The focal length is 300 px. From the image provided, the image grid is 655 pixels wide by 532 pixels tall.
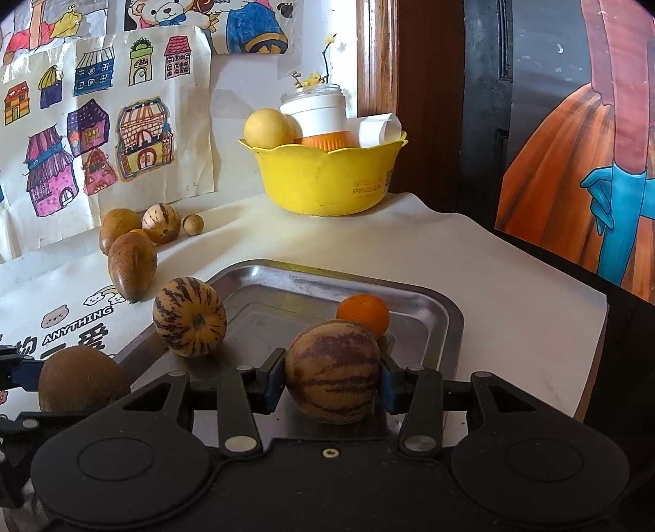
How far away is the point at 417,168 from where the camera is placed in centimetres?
48.8

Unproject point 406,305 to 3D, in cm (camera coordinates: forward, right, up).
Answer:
(21.7, 5.5, -1.7)

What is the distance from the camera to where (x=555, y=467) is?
3.9 cm

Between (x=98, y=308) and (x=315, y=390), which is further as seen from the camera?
(x=98, y=308)

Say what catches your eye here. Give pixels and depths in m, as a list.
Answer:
- striped pepino melon (332, 371): 0.111 m
- metal tray (429, 303): 0.208 m

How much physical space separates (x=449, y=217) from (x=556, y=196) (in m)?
0.281

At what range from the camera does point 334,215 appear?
36.4 cm

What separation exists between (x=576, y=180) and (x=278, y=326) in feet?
1.821

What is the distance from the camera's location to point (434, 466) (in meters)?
0.048

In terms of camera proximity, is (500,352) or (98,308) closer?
(500,352)

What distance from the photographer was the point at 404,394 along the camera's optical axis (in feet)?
0.316

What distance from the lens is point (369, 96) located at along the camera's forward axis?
1.319 ft

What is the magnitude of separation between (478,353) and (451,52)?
20.94 inches

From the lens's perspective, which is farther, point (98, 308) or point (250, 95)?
point (250, 95)

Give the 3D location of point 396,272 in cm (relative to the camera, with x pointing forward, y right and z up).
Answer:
(27.7, 6.0, 0.9)

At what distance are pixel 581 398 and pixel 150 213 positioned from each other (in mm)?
451

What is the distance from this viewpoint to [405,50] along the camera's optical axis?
0.349 metres

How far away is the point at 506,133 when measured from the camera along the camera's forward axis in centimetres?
46.0
